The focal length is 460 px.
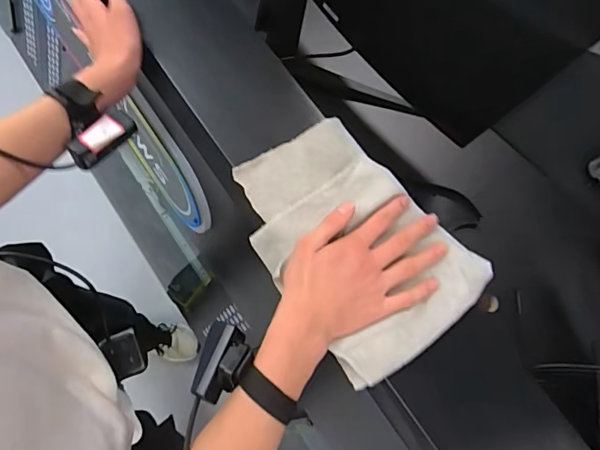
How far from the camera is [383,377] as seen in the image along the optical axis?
465mm

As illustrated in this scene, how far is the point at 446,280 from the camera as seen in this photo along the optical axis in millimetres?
490

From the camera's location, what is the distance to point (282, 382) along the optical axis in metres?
0.41

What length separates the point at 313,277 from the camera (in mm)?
441

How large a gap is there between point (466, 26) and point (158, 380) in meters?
1.09

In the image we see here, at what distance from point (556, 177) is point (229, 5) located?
653 mm

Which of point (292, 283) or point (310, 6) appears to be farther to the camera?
point (310, 6)

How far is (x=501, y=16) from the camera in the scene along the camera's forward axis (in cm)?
54.0

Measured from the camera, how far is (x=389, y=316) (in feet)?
1.54

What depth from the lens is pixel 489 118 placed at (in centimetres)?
67.9

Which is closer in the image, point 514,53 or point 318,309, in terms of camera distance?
point 318,309

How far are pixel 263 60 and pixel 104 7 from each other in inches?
7.67

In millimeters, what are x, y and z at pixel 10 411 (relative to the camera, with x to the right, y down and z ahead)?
(-204, 131, 310)

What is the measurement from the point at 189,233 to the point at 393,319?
2.869 ft

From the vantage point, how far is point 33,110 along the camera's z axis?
424 millimetres

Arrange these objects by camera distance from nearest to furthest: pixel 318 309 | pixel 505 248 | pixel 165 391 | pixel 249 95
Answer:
1. pixel 318 309
2. pixel 249 95
3. pixel 505 248
4. pixel 165 391

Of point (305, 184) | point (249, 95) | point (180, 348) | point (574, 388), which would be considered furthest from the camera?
point (180, 348)

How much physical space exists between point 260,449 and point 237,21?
0.48m

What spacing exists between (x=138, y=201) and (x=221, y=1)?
77.0cm

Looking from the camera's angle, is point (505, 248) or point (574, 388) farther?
point (505, 248)

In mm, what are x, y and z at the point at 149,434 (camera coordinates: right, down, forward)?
(-225, 308, 677)

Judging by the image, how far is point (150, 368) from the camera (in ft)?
4.07

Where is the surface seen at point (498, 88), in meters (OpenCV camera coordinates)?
(0.256, -0.182, 0.627)
